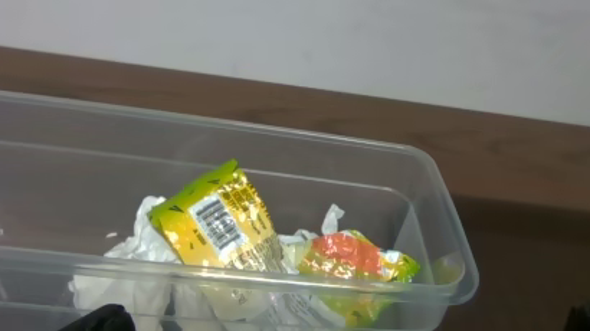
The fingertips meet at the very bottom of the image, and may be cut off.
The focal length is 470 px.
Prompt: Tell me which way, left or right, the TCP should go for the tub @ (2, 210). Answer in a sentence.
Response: Aligning the TCP with the tub @ (2, 210) requires a shift to the left.

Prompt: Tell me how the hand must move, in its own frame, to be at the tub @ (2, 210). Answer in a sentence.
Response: The gripper should go 9.2 in to the left, 3.7 in down and 7.7 in forward.

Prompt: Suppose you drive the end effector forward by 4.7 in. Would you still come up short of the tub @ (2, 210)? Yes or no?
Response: yes

